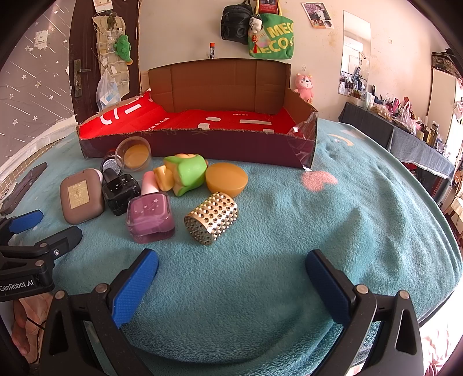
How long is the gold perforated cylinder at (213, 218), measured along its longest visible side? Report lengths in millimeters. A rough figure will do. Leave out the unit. 37
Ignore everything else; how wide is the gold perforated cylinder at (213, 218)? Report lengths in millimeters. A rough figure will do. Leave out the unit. 24
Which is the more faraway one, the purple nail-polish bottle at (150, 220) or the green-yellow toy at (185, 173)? green-yellow toy
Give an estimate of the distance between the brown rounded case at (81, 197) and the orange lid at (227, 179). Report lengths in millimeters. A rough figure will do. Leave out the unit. 136
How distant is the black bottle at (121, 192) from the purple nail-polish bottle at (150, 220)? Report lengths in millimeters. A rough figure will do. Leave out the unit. 47
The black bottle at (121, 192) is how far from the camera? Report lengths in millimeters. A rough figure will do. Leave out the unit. 129
